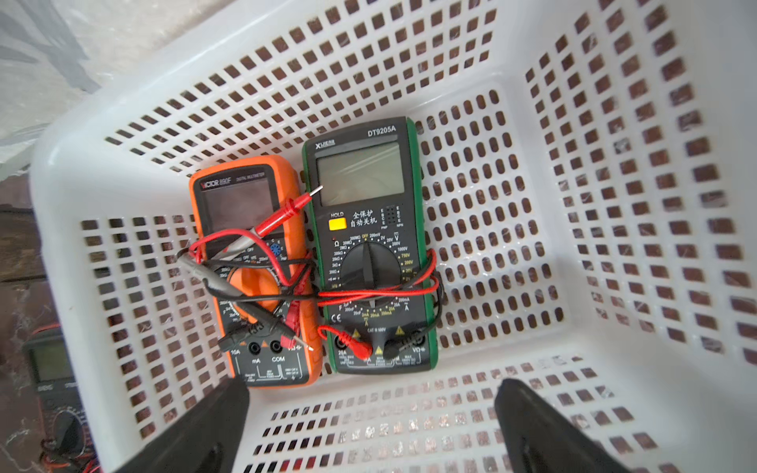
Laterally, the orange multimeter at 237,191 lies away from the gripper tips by ninety-nine millimetres to the left.
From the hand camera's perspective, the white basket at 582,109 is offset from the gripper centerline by eighty-one millimetres up.
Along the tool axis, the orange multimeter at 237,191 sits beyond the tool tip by one hundred twenty-seven millimetres.
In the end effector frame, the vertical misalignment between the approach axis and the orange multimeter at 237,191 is twenty-nine millimetres up.
